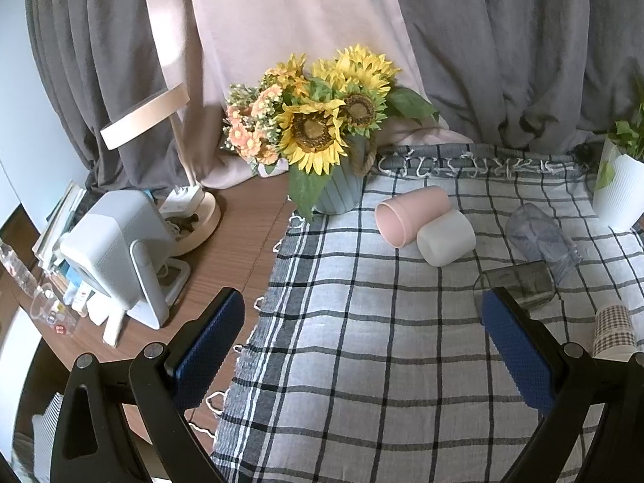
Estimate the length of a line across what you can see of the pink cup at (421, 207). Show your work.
Real span ~ 12.0 cm
Opposite edges: (379, 231), (446, 194)
Span in pixels = sqrt((446 - 379)**2 + (231 - 194)**2) = 77 px
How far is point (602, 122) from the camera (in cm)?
47.0
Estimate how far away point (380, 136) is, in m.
0.570
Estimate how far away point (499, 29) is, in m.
0.378
